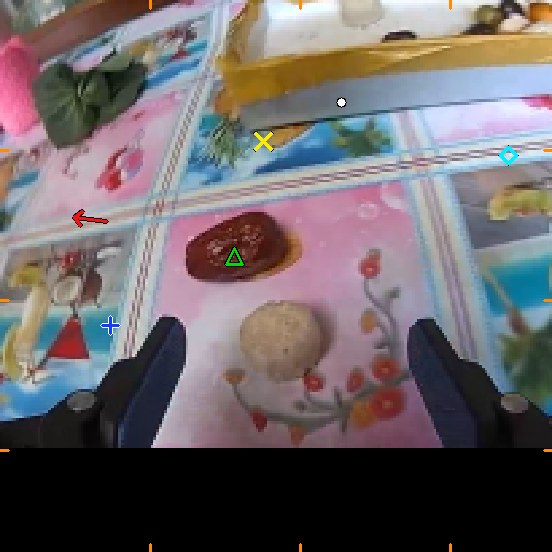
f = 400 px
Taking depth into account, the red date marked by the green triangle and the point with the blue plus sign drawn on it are 78 mm apart.
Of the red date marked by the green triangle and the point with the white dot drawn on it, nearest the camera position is the red date marked by the green triangle.
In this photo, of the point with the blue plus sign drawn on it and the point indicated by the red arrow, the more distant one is the point indicated by the red arrow.
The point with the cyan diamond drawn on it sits 176 mm from the camera.
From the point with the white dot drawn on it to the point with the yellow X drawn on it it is 52 mm.
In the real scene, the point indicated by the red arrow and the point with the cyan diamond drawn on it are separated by 268 mm, point to point.
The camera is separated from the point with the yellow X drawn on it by 235 mm.
